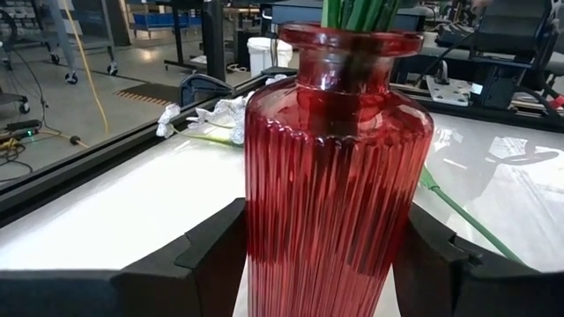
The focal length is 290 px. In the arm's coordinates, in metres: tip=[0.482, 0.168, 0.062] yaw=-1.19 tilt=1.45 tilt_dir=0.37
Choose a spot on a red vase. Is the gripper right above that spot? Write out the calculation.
Red vase: pixel (335, 177)
Going straight down, the gripper lands: below the picture
Error right in the picture: about -0.001 m
Error up in the picture: about -0.029 m (measured in the arm's xy plane; from this camera angle, the point appears above the landing spot)
Picture right, in the arm's axes = (cos(yaw), sin(yaw)) = (cos(-1.19), sin(-1.19)) = (0.372, -0.928)
Picture up, in the arm's axes = (-sin(yaw), cos(yaw)) = (0.928, 0.372)
Move = error right * picture right + error up * picture up = -0.001 * (0.372, -0.928) + (-0.029) * (0.928, 0.372) = (-0.027, -0.010) m
New position = tip + move = (0.482, 0.168) + (-0.027, -0.010) = (0.455, 0.158) m
Distance to move = sqrt((-0.027)^2 + (-0.010)^2) = 0.029 m
Lined up (within 0.02 m)? 0.029 >= 0.02, so no
